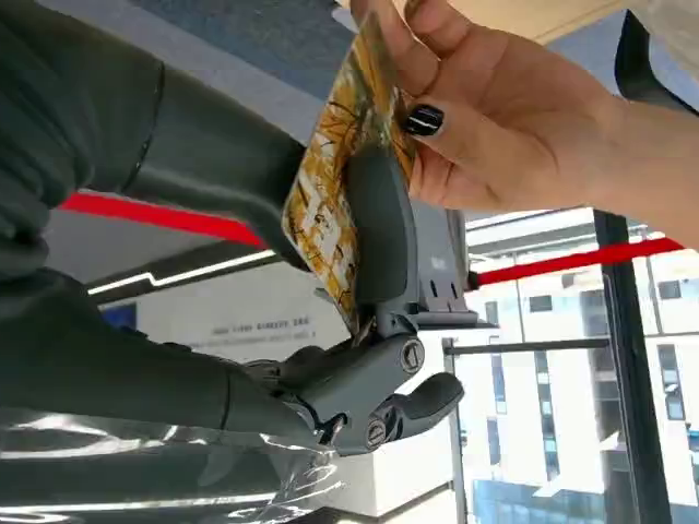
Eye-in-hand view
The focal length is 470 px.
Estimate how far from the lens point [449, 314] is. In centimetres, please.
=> Around 121.6 centimetres
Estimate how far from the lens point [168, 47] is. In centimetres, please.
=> Around 173.8 centimetres
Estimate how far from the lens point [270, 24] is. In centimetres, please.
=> Around 163.2 centimetres
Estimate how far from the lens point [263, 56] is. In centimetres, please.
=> Around 179.8 centimetres
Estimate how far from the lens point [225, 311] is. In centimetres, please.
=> Around 379.9 centimetres
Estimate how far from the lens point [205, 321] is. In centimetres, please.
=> Around 392.2 centimetres
